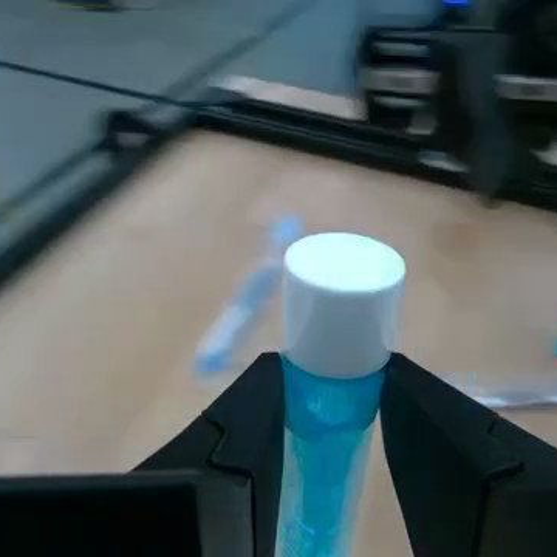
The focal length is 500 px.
- Looking at the white cap near [345, 269], how wide is it? I need it in cm.
- 1.9cm
- I'd like the distance from the camera to the white cap near [345, 269]. I need it in cm.
- 8.4cm
